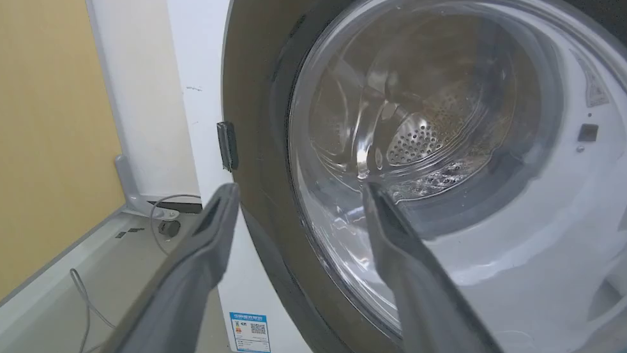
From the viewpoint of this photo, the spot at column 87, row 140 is 0.879 m away.
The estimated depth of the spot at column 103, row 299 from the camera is 0.785 m.
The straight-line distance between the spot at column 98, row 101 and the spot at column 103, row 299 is 0.560 m.
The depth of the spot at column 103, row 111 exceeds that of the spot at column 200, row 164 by 0.493 m.
